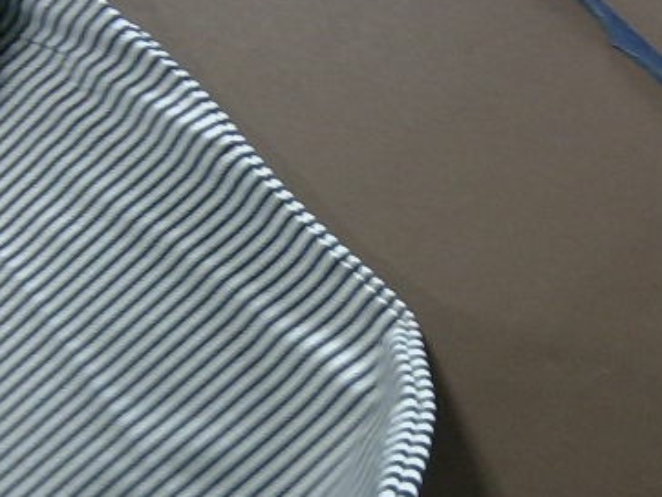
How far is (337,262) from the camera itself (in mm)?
303

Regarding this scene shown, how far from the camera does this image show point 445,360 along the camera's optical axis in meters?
0.315

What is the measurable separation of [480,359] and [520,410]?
2.3 cm

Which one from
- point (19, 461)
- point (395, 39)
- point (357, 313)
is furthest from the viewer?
point (395, 39)

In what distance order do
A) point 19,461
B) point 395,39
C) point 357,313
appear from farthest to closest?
point 395,39 → point 19,461 → point 357,313

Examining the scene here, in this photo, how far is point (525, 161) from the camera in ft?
1.059

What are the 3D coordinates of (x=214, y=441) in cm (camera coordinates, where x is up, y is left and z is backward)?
(-7.0, 4.2, -30.5)

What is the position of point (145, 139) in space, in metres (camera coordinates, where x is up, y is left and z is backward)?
(0.042, 0.071, -0.327)

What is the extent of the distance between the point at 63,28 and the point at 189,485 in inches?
7.29

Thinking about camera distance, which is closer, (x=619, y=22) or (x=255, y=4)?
(x=619, y=22)

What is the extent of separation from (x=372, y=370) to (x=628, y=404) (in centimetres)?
9.1

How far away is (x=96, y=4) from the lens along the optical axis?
0.333 meters

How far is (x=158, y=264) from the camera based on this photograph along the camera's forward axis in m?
0.322

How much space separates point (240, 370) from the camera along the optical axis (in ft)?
1.004

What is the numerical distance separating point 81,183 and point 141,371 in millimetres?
79

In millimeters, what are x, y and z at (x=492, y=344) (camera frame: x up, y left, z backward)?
(-36, -60, -311)

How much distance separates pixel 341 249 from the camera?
0.305m

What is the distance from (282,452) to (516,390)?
8.8 centimetres

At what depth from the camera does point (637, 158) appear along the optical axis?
31.2cm

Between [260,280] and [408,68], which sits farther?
[408,68]

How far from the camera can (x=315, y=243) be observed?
0.306m

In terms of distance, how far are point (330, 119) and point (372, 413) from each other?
126 millimetres

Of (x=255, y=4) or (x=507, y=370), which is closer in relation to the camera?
(x=507, y=370)
